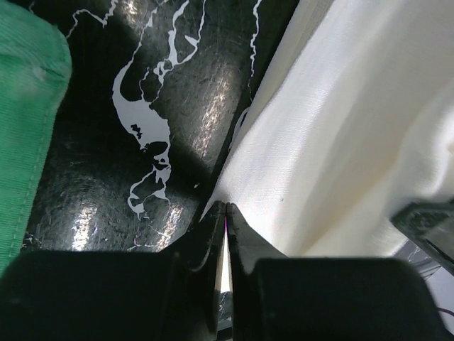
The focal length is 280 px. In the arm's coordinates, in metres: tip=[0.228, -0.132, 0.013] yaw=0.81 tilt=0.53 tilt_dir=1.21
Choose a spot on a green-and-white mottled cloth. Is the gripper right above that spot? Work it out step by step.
Green-and-white mottled cloth: at (35, 57)
Going straight down, the gripper lands at: (222, 205)
Offset right in the image ≈ -0.057 m
Offset up in the image ≈ 0.088 m
Image right, in the arm's axes = (cos(yaw), sin(yaw)) = (cos(0.81), sin(0.81)) = (0.689, 0.724)
Image up, in the arm's axes = (-sin(yaw), cos(yaw)) = (-0.724, 0.689)
Move = offset right × image right + offset up × image up = -0.057 × (0.689, 0.724) + 0.088 × (-0.724, 0.689) = (-0.103, 0.019) m
New position = tip + move = (0.228, -0.132) + (-0.103, 0.019) = (0.125, -0.113) m
Length of the move = √((-0.103)² + 0.019²) = 0.105 m
Lined up (within 0.02 m)? 0.105 ≥ 0.02, so no
